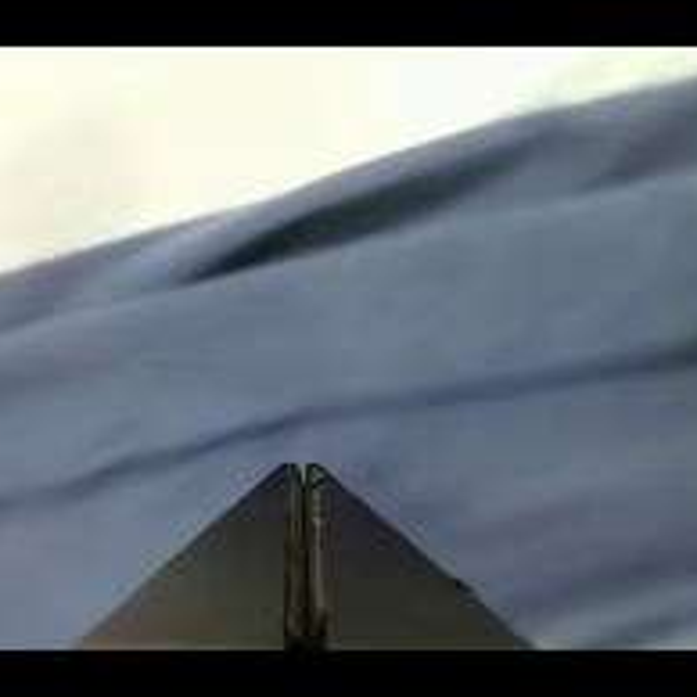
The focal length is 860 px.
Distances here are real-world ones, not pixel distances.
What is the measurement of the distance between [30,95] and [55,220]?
0.112 ft

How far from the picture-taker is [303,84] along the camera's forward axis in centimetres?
27.2

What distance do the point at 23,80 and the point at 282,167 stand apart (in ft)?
0.251

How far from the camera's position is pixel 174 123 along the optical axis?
0.824ft

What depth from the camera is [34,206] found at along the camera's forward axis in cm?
23.1

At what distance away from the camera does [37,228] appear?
232 mm

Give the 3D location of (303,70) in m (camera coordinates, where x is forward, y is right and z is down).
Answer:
(0.272, -0.014, -0.088)

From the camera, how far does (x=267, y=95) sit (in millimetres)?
265

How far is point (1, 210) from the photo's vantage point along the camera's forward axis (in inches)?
8.93

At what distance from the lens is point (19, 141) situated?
0.753 ft

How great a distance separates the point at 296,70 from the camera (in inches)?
10.67

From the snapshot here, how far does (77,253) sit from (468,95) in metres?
0.154

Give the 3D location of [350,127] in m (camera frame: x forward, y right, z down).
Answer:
(0.279, 0.001, -0.071)

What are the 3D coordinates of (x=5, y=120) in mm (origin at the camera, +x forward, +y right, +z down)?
(228, -91, -61)

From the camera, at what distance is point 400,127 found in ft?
0.960
